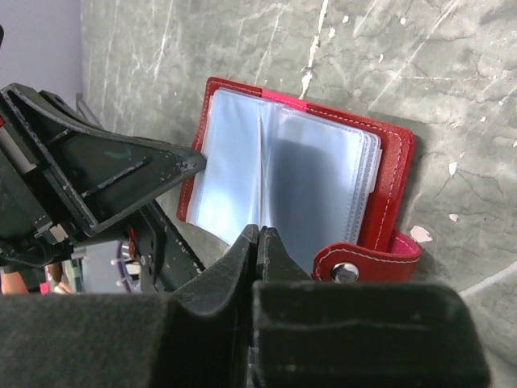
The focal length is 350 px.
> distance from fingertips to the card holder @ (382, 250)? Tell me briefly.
Approximately 5.0 centimetres.
